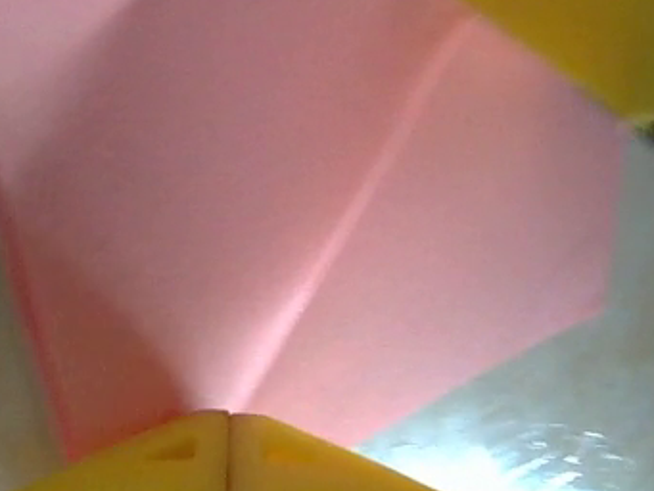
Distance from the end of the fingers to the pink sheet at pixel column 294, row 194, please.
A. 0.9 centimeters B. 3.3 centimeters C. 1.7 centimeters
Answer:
B.
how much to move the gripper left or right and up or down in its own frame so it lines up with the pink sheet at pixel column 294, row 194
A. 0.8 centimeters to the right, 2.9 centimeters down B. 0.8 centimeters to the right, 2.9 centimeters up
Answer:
B.
